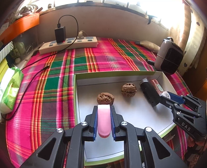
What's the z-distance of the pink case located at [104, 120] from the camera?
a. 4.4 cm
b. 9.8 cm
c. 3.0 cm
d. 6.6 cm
b.
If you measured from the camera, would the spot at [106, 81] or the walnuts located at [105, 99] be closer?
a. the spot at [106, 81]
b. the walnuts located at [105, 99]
b.
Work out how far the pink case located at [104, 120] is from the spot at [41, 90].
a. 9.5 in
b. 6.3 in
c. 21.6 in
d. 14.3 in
b.
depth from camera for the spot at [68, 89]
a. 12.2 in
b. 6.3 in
b.
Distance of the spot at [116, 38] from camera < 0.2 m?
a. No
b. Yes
a.
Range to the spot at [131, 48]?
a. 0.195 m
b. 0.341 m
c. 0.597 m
b.
